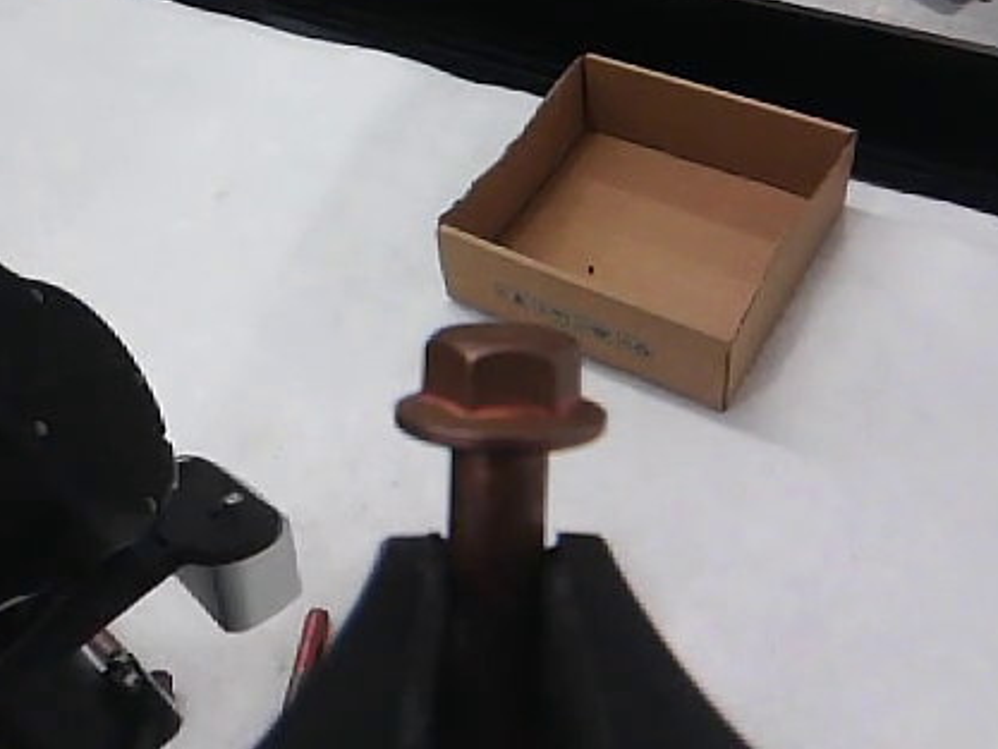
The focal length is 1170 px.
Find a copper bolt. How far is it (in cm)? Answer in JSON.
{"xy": [503, 403], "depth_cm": 10.8}
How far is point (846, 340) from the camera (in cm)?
54.2
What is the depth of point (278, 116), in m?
0.690
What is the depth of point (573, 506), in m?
0.499
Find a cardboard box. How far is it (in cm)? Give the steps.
Position in the image: (656, 214)
Opposite edges: (506, 152), (801, 277)
Size in the image = √((801 - 506)² + (277 - 152)²) = 320 px
Real size ≈ 15.4 cm
Depth = focal length × real size / size in the image = 1170 × 15.4 / 320 = 56.3 cm
